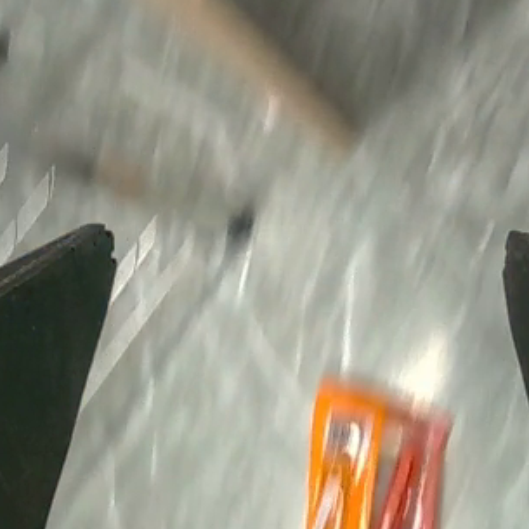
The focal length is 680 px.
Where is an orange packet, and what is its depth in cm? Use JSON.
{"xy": [349, 418], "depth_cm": 36.6}
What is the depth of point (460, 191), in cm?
39.9
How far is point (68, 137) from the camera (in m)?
0.495
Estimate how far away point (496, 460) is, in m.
0.357
